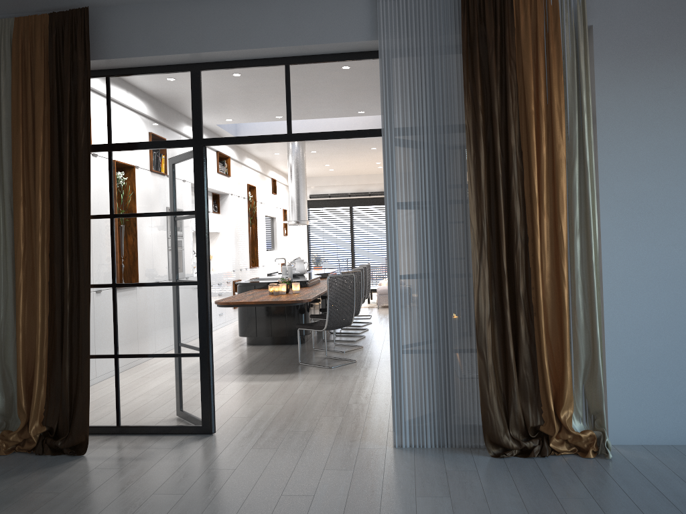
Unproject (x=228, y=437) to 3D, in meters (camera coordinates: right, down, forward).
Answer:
(-0.82, 1.39, 4.22)

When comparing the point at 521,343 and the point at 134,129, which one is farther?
the point at 134,129

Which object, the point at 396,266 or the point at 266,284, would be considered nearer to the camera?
the point at 396,266

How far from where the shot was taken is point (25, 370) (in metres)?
4.09

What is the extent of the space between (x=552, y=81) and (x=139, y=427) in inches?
147

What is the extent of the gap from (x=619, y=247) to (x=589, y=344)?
25.5 inches

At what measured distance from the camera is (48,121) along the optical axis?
4.17 meters

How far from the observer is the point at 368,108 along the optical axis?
4.20 metres

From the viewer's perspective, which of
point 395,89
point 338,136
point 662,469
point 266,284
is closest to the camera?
point 662,469

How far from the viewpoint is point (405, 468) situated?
3514 millimetres

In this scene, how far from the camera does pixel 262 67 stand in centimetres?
428

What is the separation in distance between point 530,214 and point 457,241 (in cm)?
49

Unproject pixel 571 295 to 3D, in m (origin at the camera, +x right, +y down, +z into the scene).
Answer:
(1.45, 0.34, 3.77)

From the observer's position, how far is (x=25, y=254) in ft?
13.6

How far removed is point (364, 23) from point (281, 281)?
3.78m

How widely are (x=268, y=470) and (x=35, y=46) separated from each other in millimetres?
3288

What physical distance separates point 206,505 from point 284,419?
5.07 feet

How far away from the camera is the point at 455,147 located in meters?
3.87

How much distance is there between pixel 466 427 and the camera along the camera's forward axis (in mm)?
3860

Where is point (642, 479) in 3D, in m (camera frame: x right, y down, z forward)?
(1.64, 1.30, 3.24)

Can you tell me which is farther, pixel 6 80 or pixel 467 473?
pixel 6 80

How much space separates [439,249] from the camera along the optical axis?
12.8 feet

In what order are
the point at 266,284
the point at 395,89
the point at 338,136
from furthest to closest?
the point at 266,284 > the point at 338,136 > the point at 395,89
